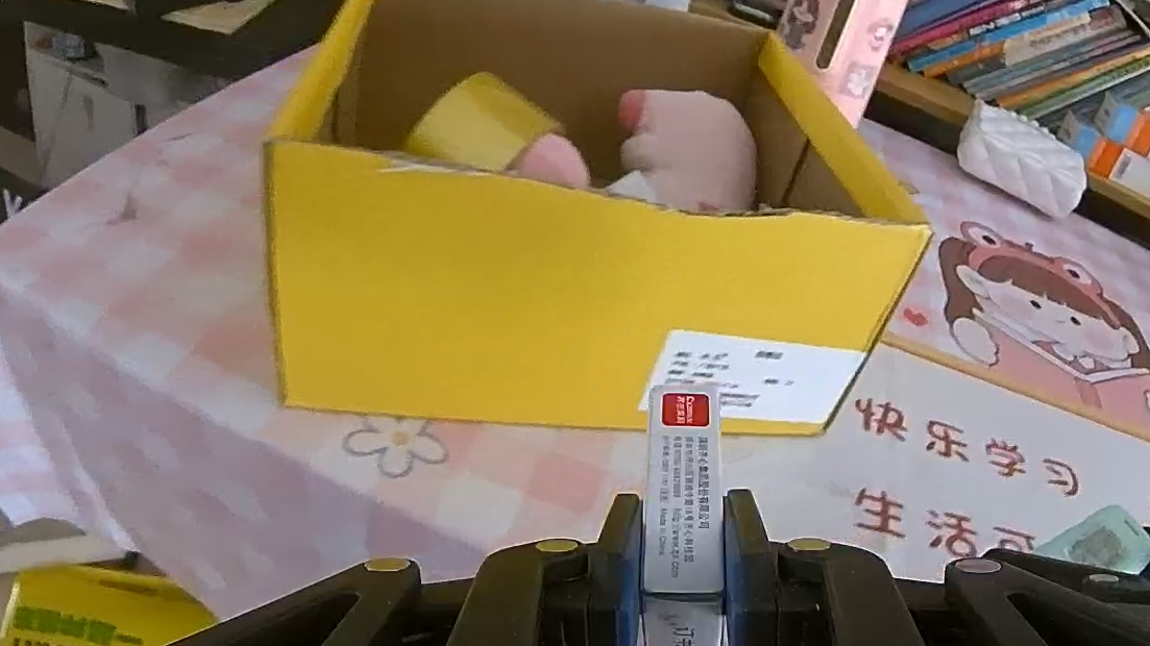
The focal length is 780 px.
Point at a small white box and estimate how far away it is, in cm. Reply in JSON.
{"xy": [685, 424], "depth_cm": 14.4}
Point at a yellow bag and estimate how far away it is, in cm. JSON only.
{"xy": [76, 622], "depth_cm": 69.1}
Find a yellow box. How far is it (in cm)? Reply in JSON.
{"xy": [424, 288], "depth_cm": 25.0}
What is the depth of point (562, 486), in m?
0.29
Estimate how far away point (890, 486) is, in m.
0.34
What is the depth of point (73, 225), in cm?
30.3
